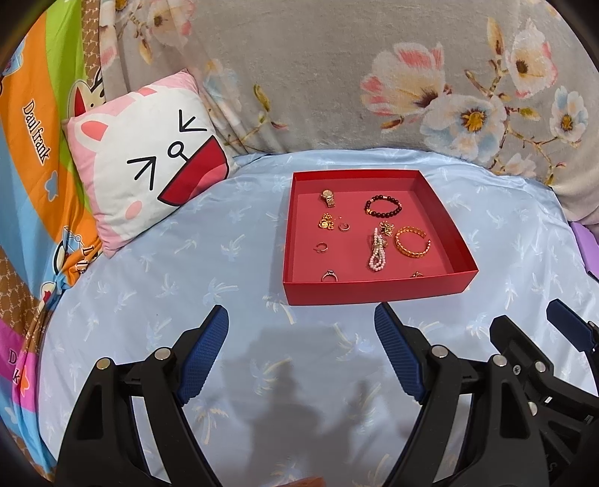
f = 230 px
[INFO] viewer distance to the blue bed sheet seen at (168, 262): 13.3 in
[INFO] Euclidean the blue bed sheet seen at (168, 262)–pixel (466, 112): 25.7 in
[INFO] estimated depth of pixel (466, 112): 13.3 in
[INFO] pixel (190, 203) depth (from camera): 17.5 in
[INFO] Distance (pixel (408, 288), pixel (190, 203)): 17.0 in
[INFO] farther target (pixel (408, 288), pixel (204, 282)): Pixel (204, 282)
